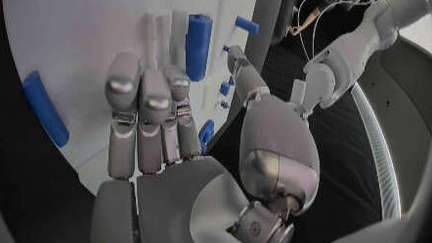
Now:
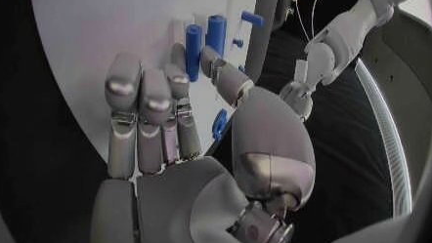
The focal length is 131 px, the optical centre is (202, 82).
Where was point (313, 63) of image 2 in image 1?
[311, 84]
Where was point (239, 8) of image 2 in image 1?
[234, 12]
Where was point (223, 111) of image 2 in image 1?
[210, 122]
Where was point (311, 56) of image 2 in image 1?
[310, 76]
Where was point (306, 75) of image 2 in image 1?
[303, 96]
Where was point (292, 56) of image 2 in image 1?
[291, 74]
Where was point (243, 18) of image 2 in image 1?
[238, 24]
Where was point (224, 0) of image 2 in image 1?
[215, 0]
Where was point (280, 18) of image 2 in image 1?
[279, 32]
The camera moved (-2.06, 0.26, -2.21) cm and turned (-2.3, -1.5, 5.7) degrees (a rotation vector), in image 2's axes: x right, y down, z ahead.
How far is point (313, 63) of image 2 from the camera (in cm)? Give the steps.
Same point in image 1: (311, 84)
Lens distortion: too large to triangulate
Depth by eye: about 27.0 cm
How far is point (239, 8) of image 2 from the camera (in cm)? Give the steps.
Same point in image 1: (234, 12)
Lens distortion: too large to triangulate
Depth by eye: about 22.9 cm
